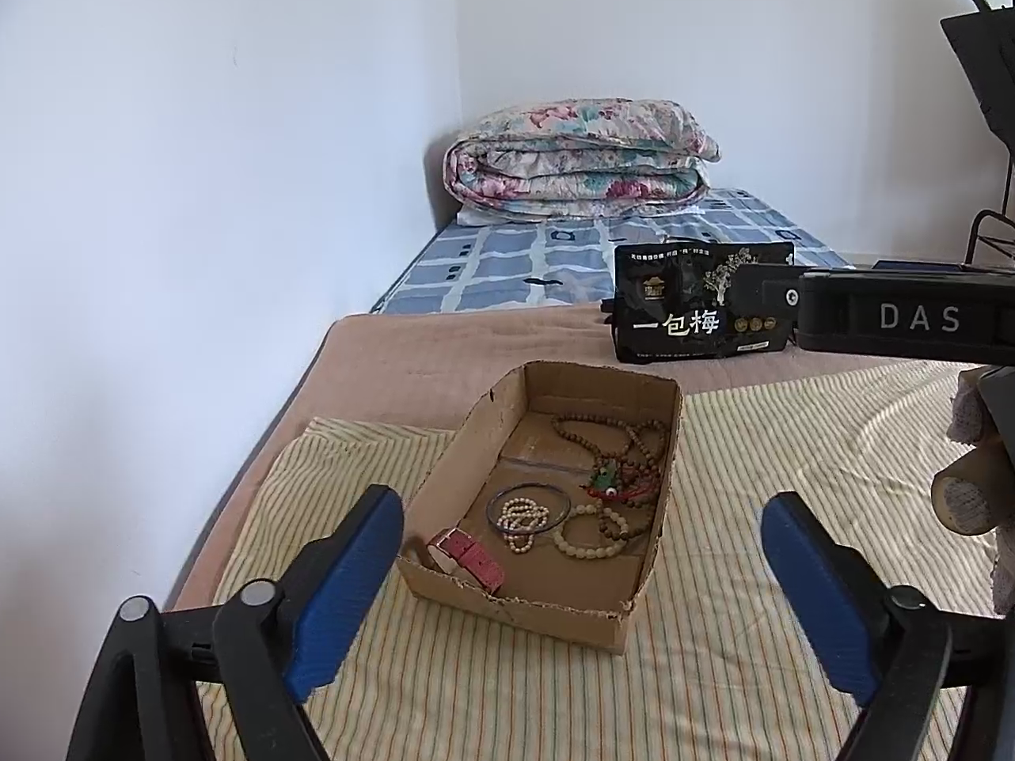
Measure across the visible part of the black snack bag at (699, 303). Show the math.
Real size ≈ 14.4 cm
Opposite edges: (699, 243), (699, 357)
Apparent size = 357 − 243 = 114 px
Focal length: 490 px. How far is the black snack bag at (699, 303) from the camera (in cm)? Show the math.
Depth = focal length × real size ÷ apparent size = 490 × 14.4 ÷ 114 = 61.9 cm
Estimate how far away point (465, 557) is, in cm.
28.9
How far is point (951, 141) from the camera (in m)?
1.559
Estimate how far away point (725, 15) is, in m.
1.382
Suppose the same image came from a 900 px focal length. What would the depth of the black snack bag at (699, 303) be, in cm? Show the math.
Depth = focal length × real size ÷ apparent size = 900 × 14.4 ÷ 114 = 113.7 cm
